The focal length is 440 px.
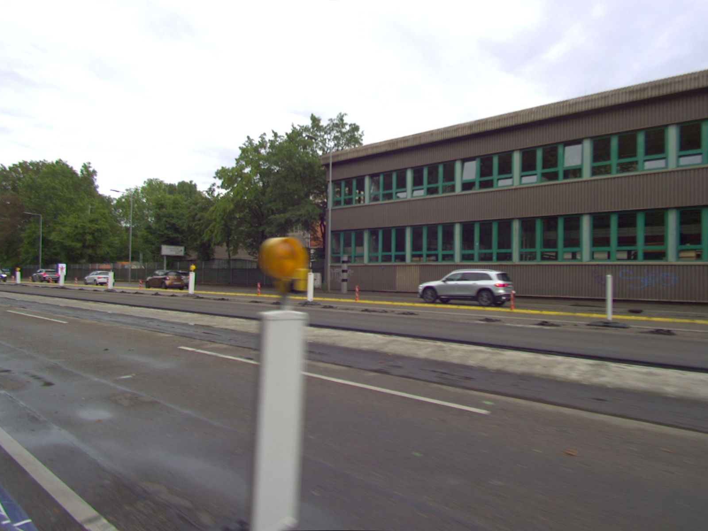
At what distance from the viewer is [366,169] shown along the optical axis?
3261 centimetres

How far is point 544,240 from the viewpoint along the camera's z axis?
2501 cm

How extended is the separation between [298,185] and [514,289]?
2817 centimetres

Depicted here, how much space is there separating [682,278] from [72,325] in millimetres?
24260

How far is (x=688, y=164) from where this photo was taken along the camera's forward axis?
68.9 ft

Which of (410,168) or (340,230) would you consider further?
(340,230)

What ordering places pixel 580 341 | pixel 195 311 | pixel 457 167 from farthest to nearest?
pixel 457 167, pixel 195 311, pixel 580 341

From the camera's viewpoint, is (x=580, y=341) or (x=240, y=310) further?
(x=240, y=310)

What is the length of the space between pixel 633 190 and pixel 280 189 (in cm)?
2458

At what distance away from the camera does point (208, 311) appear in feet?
41.3

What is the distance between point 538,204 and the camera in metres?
25.0

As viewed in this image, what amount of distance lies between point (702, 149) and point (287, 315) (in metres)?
21.0

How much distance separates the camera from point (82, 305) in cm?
1414

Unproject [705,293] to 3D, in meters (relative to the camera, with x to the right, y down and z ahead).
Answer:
(15.80, 1.24, 20.53)

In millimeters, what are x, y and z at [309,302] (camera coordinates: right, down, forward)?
(-1481, 1190, 14394)

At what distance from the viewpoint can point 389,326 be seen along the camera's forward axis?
10.1 metres

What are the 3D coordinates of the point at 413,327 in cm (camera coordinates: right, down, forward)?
(130, 131, 968)

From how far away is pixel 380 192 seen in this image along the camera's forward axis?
33.7 metres

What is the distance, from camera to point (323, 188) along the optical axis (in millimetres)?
37106

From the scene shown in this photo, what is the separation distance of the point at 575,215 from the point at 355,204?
47.8 feet

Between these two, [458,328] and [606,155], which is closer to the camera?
[458,328]

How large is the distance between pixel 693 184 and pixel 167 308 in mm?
23059

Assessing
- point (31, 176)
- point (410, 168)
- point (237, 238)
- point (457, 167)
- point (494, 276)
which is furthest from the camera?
point (31, 176)
